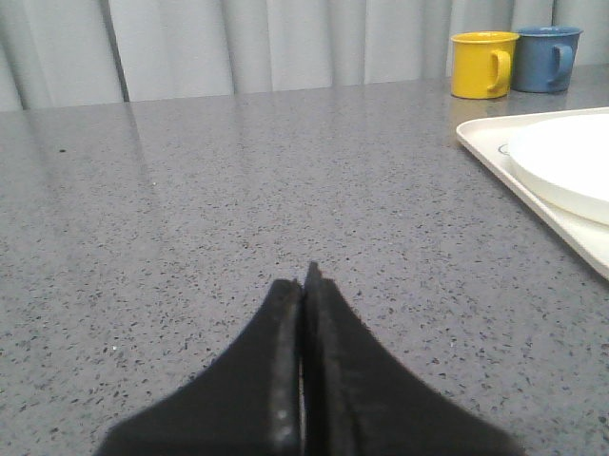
Question: Under 10 cm from the camera, point column 369, row 273? Answer yes or no.
Answer: No.

Question: Is the distance from the camera to point column 108, row 211 greater than the distance to point column 487, row 339? Answer yes or no.
Answer: Yes.

Question: Judging by depth only, is point column 357, row 172 nearer to the viewer than point column 25, row 99? Answer yes or no.
Answer: Yes.

